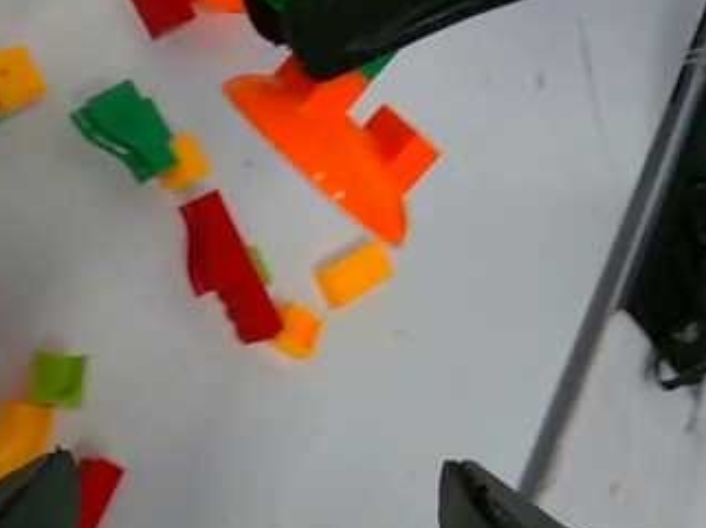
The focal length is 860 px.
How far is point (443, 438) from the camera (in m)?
0.377
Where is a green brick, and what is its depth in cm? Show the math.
Location: (60, 375)
Edges: (31, 376), (85, 383)
Size in pixels = sqrt((85 - 31)^2 + (383 - 376)^2) = 54 px
True size: about 1.6 cm
Depth = focal length * true size / size in pixels = 860 * 1.6 / 54 = 25.5 cm
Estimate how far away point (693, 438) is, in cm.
49.8
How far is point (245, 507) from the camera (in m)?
0.314
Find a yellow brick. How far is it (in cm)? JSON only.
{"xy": [7, 73], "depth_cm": 25.5}
